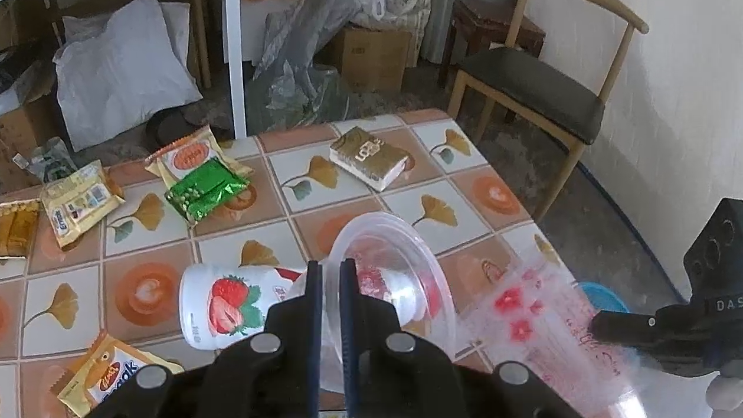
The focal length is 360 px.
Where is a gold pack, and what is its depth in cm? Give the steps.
Location: (372, 158)
Edges: (338, 138), (398, 175)
Apparent size = √((398 − 338)² + (175 − 138)²) = 70 px
Actual size ≈ 8.1 cm
Depth = focal length × actual size ÷ apparent size = 360 × 8.1 ÷ 70 = 41.7 cm
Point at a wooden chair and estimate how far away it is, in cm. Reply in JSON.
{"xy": [537, 84], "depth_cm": 82.4}
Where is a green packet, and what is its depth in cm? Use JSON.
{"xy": [207, 190], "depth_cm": 34.5}
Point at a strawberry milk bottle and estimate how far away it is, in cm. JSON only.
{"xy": [231, 309], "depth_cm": 22.5}
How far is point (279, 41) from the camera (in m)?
1.283
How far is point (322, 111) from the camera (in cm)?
113.9
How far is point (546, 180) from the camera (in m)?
1.169
